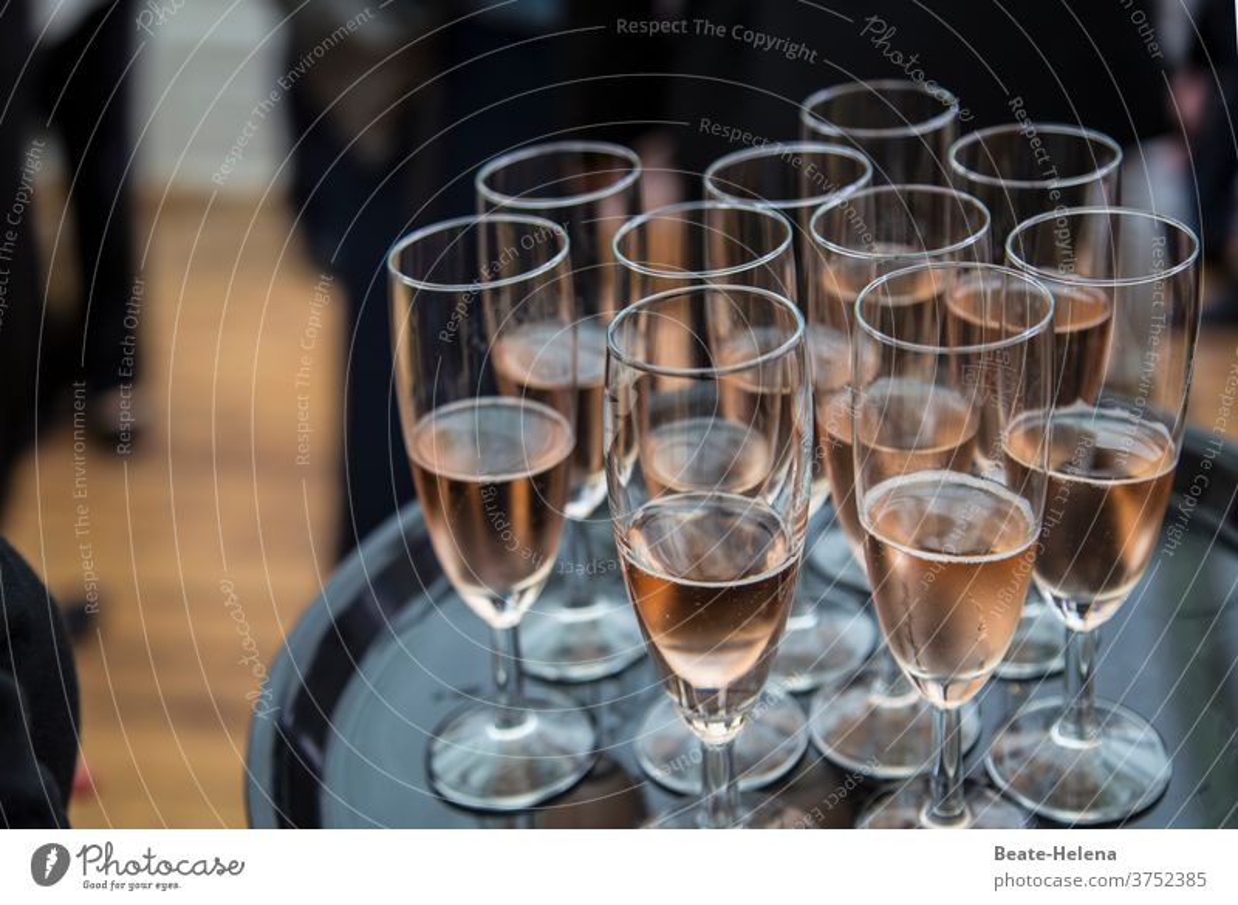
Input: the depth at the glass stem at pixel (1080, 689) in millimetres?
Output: Roughly 730 mm from the viewpoint.
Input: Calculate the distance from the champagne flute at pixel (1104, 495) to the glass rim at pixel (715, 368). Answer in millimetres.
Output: About 131 mm, straight-line.
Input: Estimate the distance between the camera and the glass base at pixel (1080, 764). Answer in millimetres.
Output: 719 mm from the camera.
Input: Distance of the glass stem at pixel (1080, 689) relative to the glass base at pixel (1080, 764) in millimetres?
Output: I'd say 25 mm.
